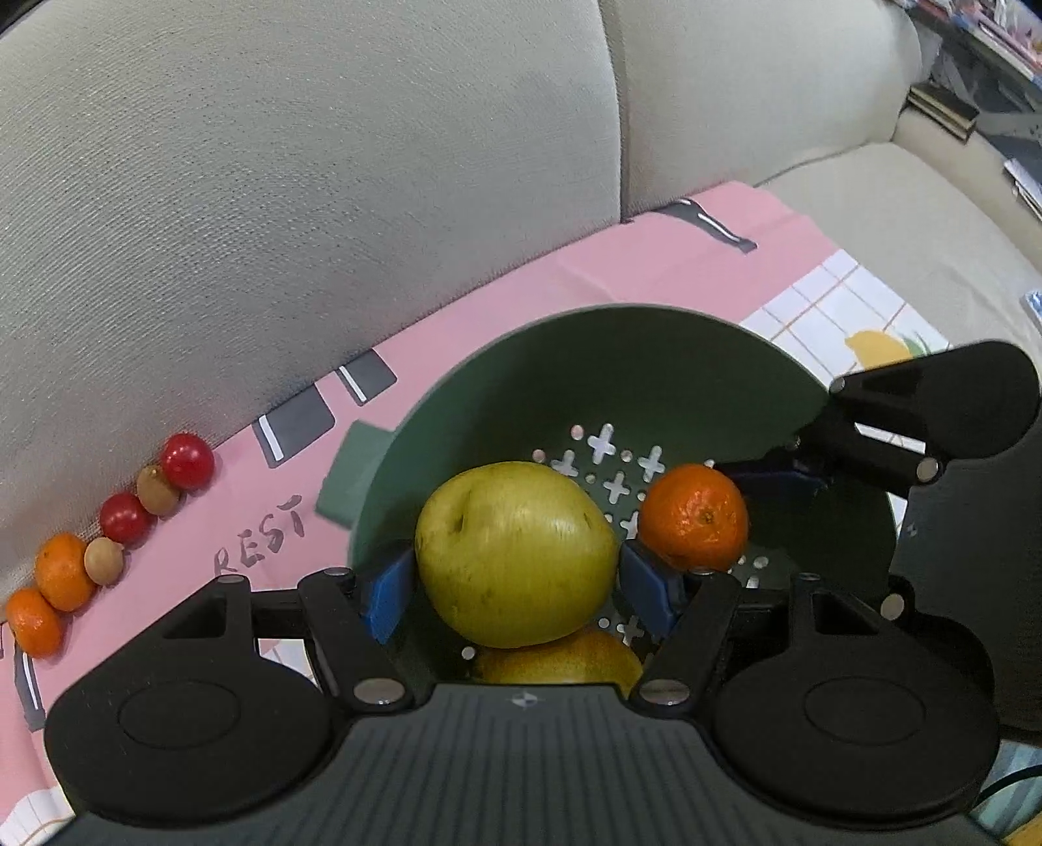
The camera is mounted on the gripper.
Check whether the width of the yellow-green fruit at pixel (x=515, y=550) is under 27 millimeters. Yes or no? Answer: no
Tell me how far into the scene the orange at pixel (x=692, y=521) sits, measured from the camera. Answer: I'd say 16.8 centimeters.
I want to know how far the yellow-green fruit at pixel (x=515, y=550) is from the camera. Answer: That's 10.9 centimeters.
